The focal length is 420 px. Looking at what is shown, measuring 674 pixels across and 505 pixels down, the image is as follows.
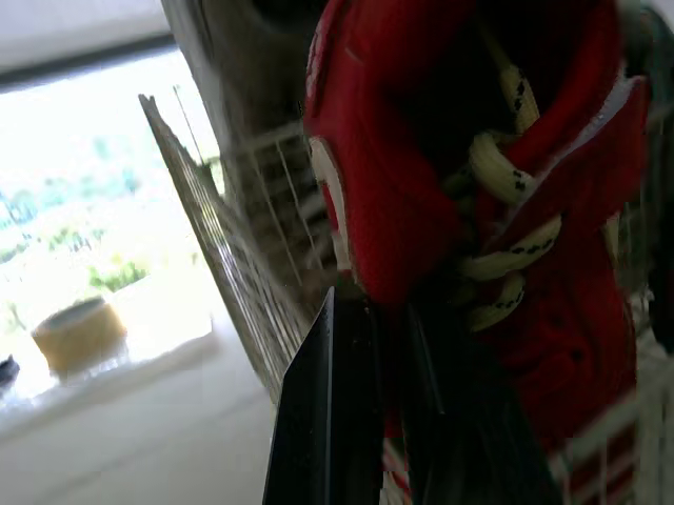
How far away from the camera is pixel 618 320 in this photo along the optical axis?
0.09 meters

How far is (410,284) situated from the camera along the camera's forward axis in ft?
0.24

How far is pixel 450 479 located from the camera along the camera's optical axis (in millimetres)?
62

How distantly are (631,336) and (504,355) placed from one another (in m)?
0.04

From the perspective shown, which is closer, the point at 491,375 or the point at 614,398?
the point at 491,375

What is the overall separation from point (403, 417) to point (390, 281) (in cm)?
2.6

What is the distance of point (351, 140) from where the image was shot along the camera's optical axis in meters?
0.07

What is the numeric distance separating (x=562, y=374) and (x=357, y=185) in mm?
62

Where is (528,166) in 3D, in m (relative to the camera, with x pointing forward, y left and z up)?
(0.066, -0.030, 0.014)

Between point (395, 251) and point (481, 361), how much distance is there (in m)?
0.02

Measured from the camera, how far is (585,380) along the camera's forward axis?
3.66 inches

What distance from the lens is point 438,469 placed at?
63 millimetres

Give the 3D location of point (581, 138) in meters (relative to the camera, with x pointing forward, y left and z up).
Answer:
(0.066, -0.038, 0.018)

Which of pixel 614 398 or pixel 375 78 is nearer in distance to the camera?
pixel 375 78

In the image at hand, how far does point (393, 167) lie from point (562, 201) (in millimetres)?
29

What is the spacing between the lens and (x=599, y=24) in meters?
0.07

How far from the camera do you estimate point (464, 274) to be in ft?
0.24

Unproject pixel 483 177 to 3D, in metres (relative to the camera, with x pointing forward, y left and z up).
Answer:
(0.068, -0.023, 0.012)

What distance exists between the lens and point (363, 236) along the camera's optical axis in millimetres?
73
